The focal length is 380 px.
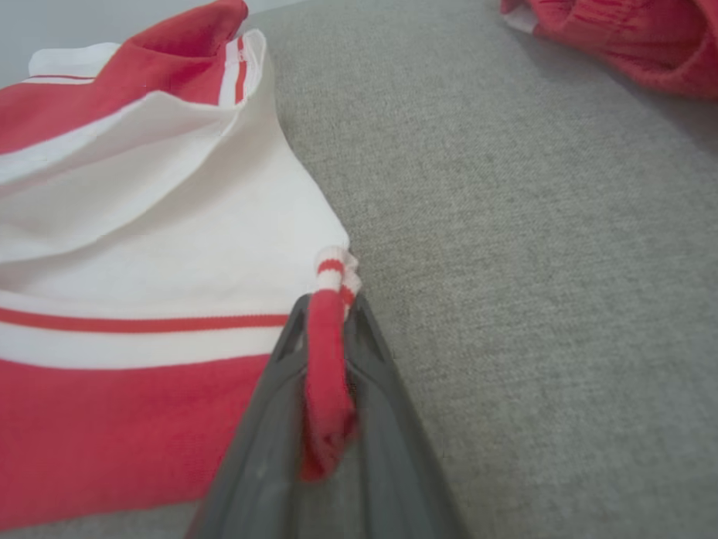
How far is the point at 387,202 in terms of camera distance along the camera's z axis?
11.8 centimetres

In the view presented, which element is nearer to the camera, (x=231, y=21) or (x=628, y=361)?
(x=628, y=361)

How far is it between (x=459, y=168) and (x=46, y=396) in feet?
0.449

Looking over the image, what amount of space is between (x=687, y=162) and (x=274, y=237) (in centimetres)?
12.4

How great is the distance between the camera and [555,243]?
100 mm

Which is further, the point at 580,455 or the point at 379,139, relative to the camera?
the point at 379,139

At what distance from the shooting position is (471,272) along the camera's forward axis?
10.0 cm

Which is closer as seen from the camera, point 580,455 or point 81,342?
point 580,455

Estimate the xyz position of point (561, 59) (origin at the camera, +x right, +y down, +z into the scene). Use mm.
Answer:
(79, -82, 147)

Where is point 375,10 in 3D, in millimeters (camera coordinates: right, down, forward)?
(9, -149, 215)

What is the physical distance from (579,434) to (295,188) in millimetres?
104

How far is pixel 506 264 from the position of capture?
0.325 feet

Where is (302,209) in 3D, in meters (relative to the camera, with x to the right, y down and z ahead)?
(-0.018, -0.020, 0.123)

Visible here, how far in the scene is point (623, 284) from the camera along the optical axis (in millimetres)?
92

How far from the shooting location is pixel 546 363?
0.279 ft

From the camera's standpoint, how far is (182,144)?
0.458 ft

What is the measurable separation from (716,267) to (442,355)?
70mm

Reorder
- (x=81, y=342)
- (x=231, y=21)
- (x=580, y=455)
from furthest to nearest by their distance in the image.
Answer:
(x=231, y=21) > (x=81, y=342) > (x=580, y=455)

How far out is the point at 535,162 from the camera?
117 millimetres

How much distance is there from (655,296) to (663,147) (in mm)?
54

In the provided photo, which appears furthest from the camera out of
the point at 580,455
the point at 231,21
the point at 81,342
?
the point at 231,21

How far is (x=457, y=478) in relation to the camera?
77mm

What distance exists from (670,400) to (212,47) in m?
0.216
